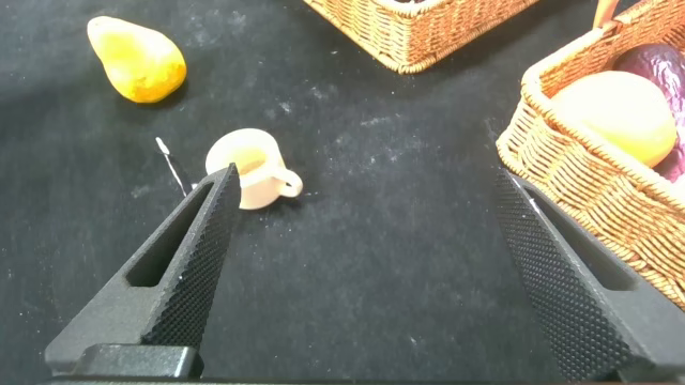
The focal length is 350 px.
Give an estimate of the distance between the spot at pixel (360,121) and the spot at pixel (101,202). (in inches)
9.4
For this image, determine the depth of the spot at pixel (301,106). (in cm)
33.7
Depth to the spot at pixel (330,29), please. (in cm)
39.6
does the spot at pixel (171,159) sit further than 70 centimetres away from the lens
No.
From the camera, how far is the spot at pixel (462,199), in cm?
26.4
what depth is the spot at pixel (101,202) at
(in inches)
11.8
